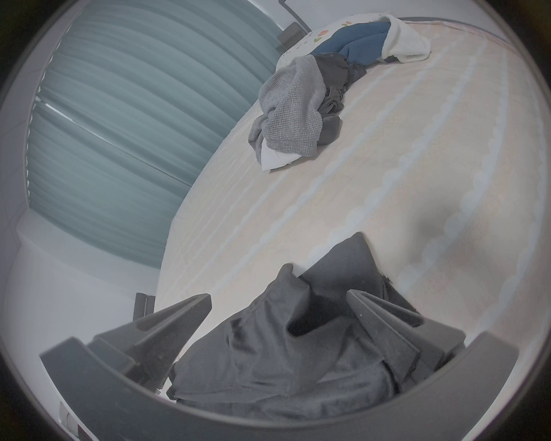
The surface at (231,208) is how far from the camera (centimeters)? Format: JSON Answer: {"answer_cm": 36.9}
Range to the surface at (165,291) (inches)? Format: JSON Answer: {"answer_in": 23.8}
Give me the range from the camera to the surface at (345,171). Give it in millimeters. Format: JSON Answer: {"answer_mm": 175}
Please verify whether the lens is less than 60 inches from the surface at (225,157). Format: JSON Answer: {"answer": true}
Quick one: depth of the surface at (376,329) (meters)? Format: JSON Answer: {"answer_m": 0.055}
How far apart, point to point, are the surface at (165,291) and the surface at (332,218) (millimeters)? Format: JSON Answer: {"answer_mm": 845}
